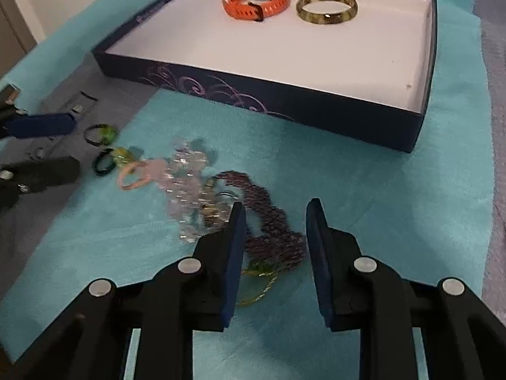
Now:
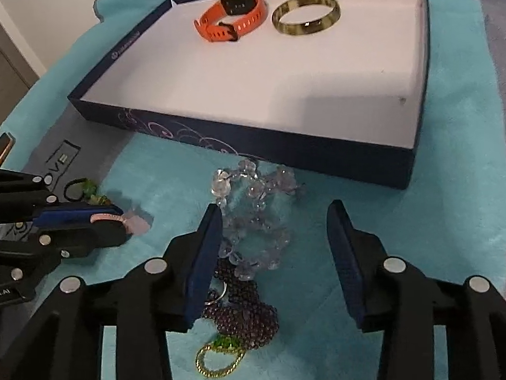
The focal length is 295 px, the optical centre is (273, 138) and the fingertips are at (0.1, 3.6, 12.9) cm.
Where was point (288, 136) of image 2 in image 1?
[316, 94]
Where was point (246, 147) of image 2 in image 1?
[277, 104]
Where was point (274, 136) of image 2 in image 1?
[303, 93]
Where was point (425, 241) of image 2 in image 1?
[422, 195]
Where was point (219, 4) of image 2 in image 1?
out of view
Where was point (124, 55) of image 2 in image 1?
[149, 19]
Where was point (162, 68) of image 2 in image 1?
[188, 35]
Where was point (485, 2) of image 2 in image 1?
[484, 20]
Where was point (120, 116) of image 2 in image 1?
[150, 70]
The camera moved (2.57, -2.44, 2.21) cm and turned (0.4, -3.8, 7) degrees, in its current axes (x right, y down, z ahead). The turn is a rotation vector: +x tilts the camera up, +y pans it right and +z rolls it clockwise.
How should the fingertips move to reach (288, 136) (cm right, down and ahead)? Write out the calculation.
Match in image 1: (316, 94)
Lens distortion: small
Without the rotation = (316, 94) rotated by (-0.4, 3.8, -7) degrees = (330, 89)
Disparity in y = 89 - 136 = -47 px
Pixels from centre = 89 - 138 = -49 px
Depth = (focal length * move down - pixels from centre * move ahead) / disparity = (295 * (-2.44) - (-49) * 2.21) / (-47) = (-719.8 - (-108.29)) / (-47) = -611.51 / (-47) = 13.0 cm
Right of the camera = (x - centre x) * depth / focal length = (288 - 273) * 13.0 / 295 = 0.7 cm
Down from the camera = (y - centre y) * depth / focal length = (136 - 138) * 13.0 / 295 = -0.1 cm
From the fingertips = (right, down, depth) - fingertips = (0.7, -0.1, 13.0) - (0.1, 3.6, 12.9) = (0.6, -3.7, 0.1) cm
Between the fingers? no
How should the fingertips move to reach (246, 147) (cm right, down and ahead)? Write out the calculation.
Match in image 1: (277, 104)
Lens distortion: small
Without the rotation = (277, 104) rotated by (-0.4, 3.8, -7) degrees = (292, 105)
Disparity in x = 292 - 246 = 46 px
Pixels from centre = 292 - 273 = 19 px
Depth = (focal length * move right - pixels from centre * move ahead) / disparity = (295 * 2.57 - 19 * 2.21) / 46 = (758.15 - 41.99) / 46 = 716.16 / 46 = 15.6 cm
Right of the camera = (x - centre x) * depth / focal length = (246 - 273) * 15.6 / 295 = -1.4 cm
Down from the camera = (y - centre y) * depth / focal length = (147 - 138) * 15.6 / 295 = 0.5 cm
From the fingertips = (right, down, depth) - fingertips = (-1.4, 0.5, 15.6) - (0.1, 3.6, 12.9) = (-1.5, -3.1, 2.7) cm
Between the fingers? no
